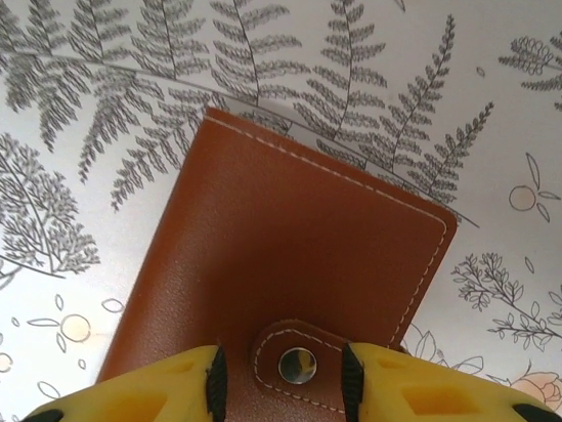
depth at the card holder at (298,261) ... 10 cm
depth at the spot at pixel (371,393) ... 7 cm
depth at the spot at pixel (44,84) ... 11 cm
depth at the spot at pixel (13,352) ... 12 cm
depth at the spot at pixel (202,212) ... 10 cm
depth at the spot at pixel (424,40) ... 12 cm
